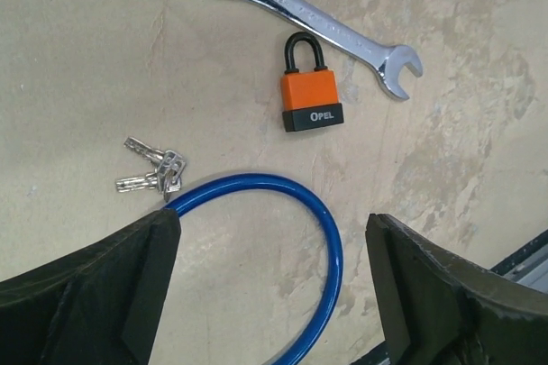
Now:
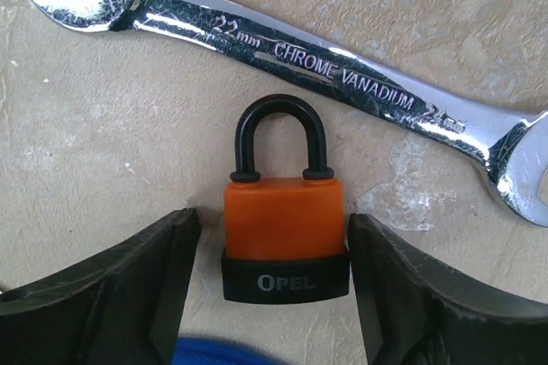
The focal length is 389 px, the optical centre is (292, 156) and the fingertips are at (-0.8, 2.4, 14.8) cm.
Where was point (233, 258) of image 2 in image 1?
[290, 109]
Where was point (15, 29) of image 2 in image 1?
out of view
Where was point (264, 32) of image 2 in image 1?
[295, 2]
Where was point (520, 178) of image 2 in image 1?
[391, 76]
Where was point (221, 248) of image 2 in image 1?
[277, 110]
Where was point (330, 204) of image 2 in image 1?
[331, 80]
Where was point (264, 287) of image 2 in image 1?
[313, 118]
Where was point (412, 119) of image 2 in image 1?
[351, 48]
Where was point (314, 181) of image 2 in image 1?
[321, 71]
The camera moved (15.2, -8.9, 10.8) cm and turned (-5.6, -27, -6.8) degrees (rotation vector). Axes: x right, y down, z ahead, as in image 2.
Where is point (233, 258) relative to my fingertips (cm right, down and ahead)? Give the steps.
Same point in image 1: (290, 109)
Lens distortion: small
Without the rotation = (290, 109) rotated by (5.6, 27, 6.8) degrees = (499, 73)
Shift in x = 499 - 233 = 266 px
Pixels from centre = 499 - 292 = 207 px
Depth = (focal length * move right - pixels from centre * move ahead) / shift = (389 * 15.2 - 207 * 10.8) / 266 = (5912.8 - 2235.6) / 266 = 3677.2 / 266 = 13.8 cm
Right of the camera = (x - centre x) * depth / focal length = (233 - 292) * 13.8 / 389 = -2.1 cm
Down from the camera = (y - centre y) * depth / focal length = (258 - 156) * 13.8 / 389 = 3.6 cm
From the fingertips = (right, down, depth) - fingertips = (-2.1, 3.6, 13.8) - (-0.8, 2.4, 14.8) = (-1.3, 1.2, -1.0) cm
Would closing now pinch that exact spot? yes
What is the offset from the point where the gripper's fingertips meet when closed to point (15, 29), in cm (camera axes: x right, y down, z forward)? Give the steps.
Same point in image 1: out of view, so can't triangulate
Depth by eye: about 13.4 cm
Right of the camera: about -9.7 cm
Down from the camera: about -4.5 cm
From the fingertips = (right, down, depth) - fingertips = (-9.7, -4.5, 13.4) - (-0.8, 2.4, 14.8) = (-8.9, -6.9, -1.4) cm
Would closing now pinch that exact spot? no
